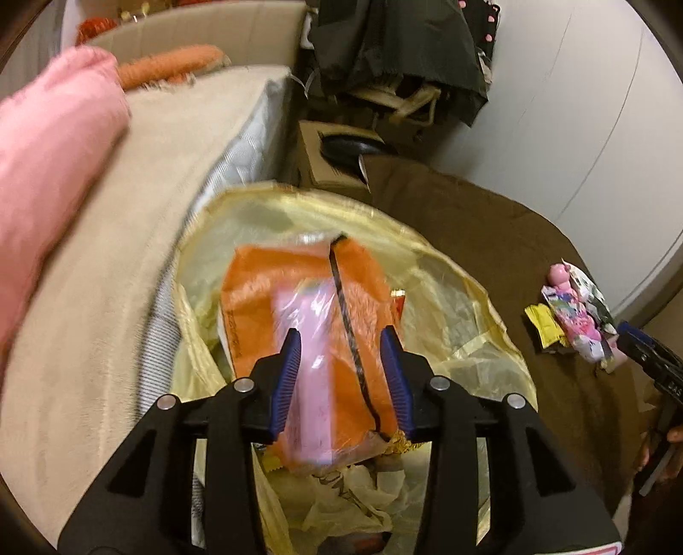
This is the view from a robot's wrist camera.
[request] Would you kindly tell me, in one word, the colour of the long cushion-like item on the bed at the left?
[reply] Pink
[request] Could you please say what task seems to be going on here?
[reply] Putting rubbish into a bin
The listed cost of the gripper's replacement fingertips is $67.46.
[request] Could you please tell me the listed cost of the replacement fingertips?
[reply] $67.46
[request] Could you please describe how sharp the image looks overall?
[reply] The image looks somewhat soft, with some blurry areas.
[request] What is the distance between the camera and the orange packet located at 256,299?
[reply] 15 centimeters.
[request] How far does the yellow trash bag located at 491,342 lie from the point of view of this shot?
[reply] 17 centimeters.
